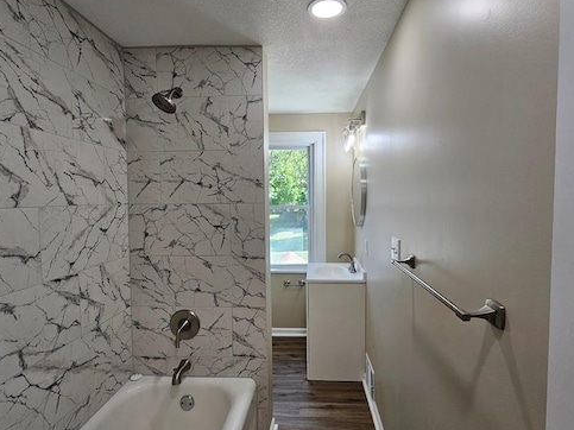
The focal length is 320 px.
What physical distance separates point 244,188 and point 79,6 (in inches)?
43.2

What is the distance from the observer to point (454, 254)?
924 mm

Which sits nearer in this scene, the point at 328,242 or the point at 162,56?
the point at 162,56

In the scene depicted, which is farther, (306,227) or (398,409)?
(306,227)

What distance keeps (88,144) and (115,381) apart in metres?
1.24

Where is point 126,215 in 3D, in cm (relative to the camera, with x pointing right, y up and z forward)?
(-91, 0, 184)

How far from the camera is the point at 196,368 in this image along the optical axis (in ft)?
6.12

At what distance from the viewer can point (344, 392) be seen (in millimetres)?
2413

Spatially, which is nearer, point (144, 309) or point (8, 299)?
point (8, 299)

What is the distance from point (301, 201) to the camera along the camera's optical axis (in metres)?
3.48

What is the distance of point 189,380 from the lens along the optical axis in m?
1.80

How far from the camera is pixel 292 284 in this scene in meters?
3.41

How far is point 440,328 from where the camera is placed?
3.38 feet

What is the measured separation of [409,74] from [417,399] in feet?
4.44

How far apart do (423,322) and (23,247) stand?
1513 millimetres

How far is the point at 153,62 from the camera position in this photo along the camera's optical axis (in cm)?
181

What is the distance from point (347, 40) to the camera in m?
1.73

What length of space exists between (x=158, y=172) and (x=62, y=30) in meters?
0.74

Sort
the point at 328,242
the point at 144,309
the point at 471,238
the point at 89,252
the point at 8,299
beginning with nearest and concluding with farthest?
the point at 471,238 → the point at 8,299 → the point at 89,252 → the point at 144,309 → the point at 328,242

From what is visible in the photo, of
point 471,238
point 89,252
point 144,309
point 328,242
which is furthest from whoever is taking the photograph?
point 328,242

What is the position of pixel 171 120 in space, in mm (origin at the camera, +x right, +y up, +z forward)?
(-643, 534, 1803)

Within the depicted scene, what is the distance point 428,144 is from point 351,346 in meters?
1.93

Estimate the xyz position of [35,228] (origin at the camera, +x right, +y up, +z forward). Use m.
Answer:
(-0.96, -0.05, 1.25)
